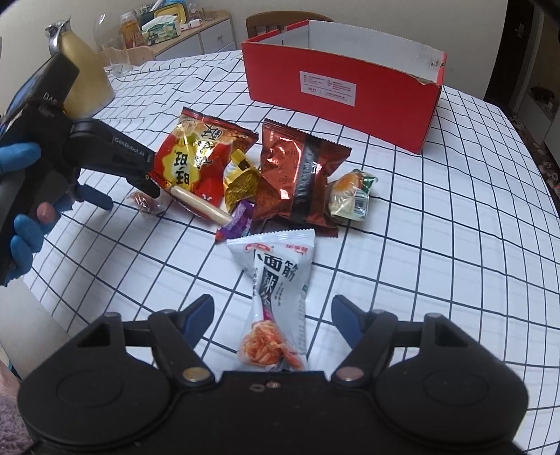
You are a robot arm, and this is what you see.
Camera-to-spot at pixel (216, 33) range in meters? Round it. Answer in JSON.
=> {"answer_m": 0.88}
Find the depth of the spot at pixel (88, 287). Use meters. Round it. Answer in JSON.
=> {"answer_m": 0.23}
Can you tell how far the spot at pixel (98, 188) is from the camera in meters? Round it. Answer in JSON.
=> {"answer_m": 0.31}
Is the spot at pixel (87, 159) nearer to the point the photo was taken from than the spot at pixel (164, 229)? Answer in JSON.
=> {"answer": true}
What's the distance to the spot at pixel (151, 234) from the camera position in meters? Round it. Answer in JSON.
=> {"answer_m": 0.26}
Tell me the distance between the camera and the spot at pixel (124, 254). Use meters. Round it. Answer in JSON.
=> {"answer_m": 0.25}
